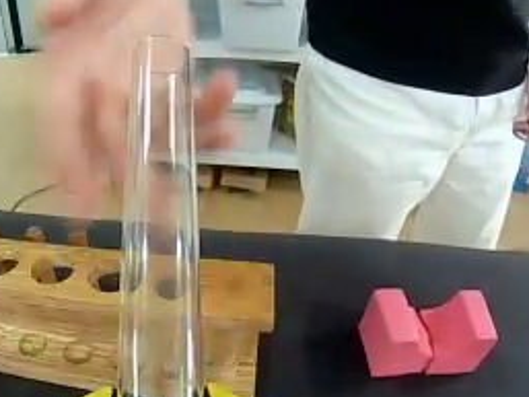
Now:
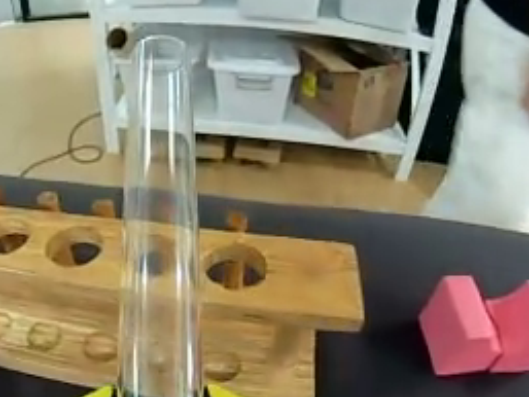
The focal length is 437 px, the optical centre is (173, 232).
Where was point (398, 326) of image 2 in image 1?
[337, 334]
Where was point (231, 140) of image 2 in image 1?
[218, 169]
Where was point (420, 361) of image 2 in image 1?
[358, 364]
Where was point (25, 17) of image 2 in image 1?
[18, 48]
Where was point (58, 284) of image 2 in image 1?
[44, 299]
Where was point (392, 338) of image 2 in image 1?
[331, 344]
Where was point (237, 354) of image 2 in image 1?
hidden
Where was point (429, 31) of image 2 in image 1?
hidden
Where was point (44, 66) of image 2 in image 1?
[36, 98]
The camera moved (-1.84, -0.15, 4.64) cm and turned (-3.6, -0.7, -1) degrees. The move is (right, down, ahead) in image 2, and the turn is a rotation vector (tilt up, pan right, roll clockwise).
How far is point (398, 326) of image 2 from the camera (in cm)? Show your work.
Match in image 1: (337, 334)
Lens distortion: too large to triangulate
Depth by eye ≈ 22.4 cm
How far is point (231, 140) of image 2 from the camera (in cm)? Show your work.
Match in image 1: (218, 169)
Lens distortion: small
With the camera's turn undone = (218, 169) rotated by (3.6, 0.7, 1) degrees = (225, 141)
Disparity in x = 225 − 231 = -6 px, too small to triangulate
Depth by eye ≈ 164.7 cm
